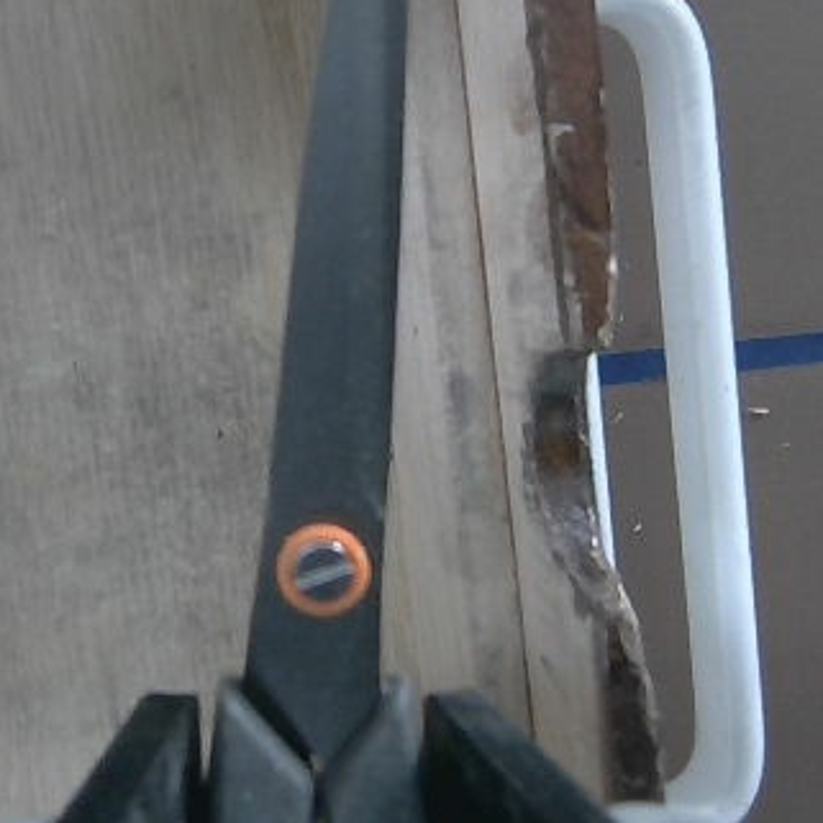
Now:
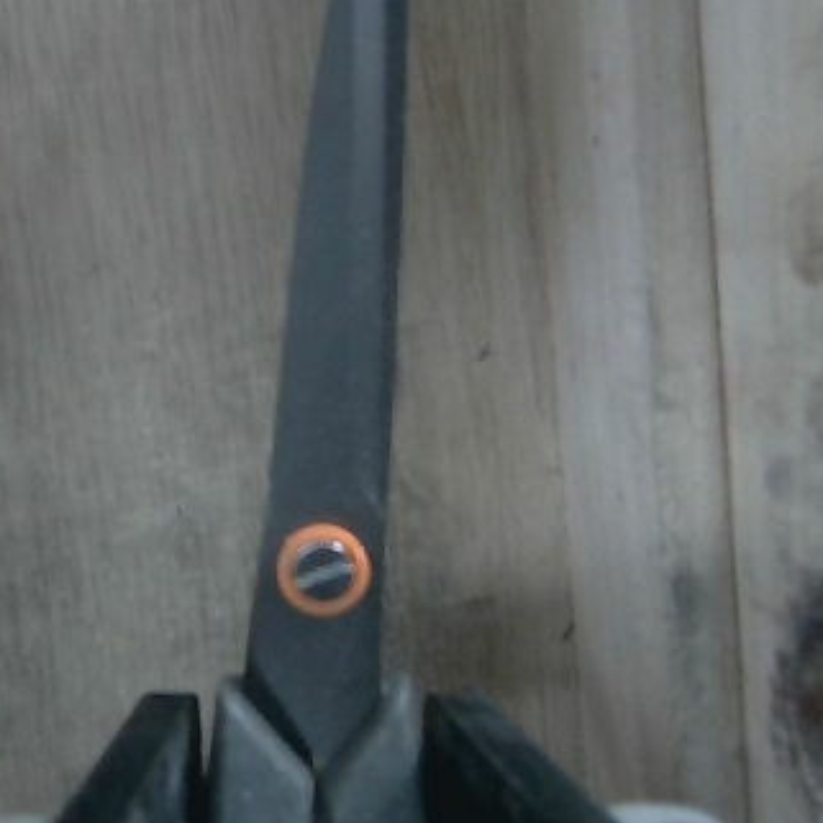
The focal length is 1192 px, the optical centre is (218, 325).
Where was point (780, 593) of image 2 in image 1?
[521, 377]
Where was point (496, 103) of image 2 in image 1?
[319, 37]
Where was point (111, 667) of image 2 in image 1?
[22, 493]
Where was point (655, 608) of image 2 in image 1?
[440, 409]
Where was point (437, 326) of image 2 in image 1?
[278, 213]
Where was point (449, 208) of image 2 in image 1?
[285, 119]
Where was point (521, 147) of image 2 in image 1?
hidden
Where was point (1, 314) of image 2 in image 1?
out of view
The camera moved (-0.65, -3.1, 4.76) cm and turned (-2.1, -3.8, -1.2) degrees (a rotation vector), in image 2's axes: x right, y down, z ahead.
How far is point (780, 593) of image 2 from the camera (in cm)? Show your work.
Same point in image 1: (521, 377)
Lens distortion: small
Without the rotation = (521, 377) rotated by (2.1, 3.8, 1.2) degrees = (606, 341)
Disparity in y = 341 − 593 = -252 px
Pixels from centre = 341 − 325 = 16 px
Depth = (focal length × move down − pixels from centre × move ahead) ÷ disparity = (1192 × (-3.1) − 16 × 4.76) ÷ (-252) = (-3695.2 − 76.16) ÷ (-252) = -3771.36 ÷ (-252) = 15.0 cm
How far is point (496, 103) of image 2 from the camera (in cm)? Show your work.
Same point in image 1: (319, 37)
Lens distortion: small
Without the rotation = (319, 37) rotated by (2.1, 3.8, 1.2) degrees = (407, -9)
Disparity in y = -9 − 103 = -112 px
Pixels from centre = -9 − 325 = -334 px
Depth = (focal length × move down − pixels from centre × move ahead) ÷ disparity = (1192 × (-3.1) − (-334) × 4.76) ÷ (-112) = (-3695.2 − (-1589.84)) ÷ (-112) = -2105.36 ÷ (-112) = 18.8 cm
